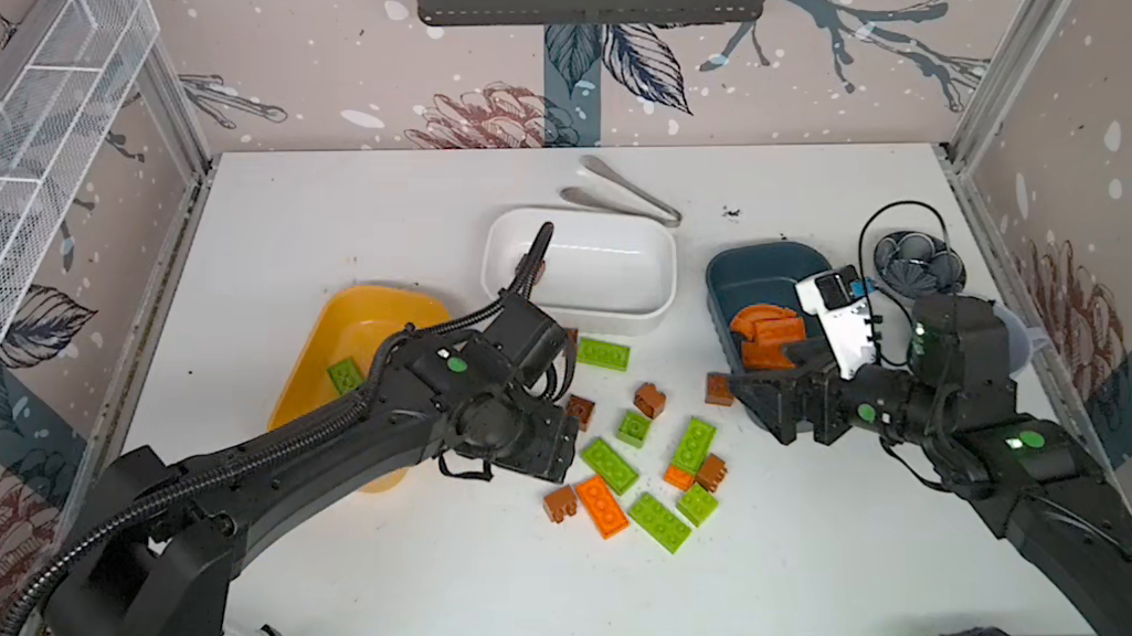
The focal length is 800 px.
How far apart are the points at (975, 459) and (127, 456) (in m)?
0.563
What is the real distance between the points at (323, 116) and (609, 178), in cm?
45.2
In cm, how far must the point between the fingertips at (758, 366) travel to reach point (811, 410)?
9.8
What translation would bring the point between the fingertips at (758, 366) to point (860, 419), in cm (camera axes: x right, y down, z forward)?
6.0, 2.7, -10.3
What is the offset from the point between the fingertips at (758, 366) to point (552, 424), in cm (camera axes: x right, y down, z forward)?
-20.3, 4.7, -4.2
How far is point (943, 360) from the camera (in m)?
0.623
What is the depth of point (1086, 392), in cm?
101.3
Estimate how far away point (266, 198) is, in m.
1.212
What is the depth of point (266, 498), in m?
0.468
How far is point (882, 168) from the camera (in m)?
1.231
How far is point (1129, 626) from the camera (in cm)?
47.7
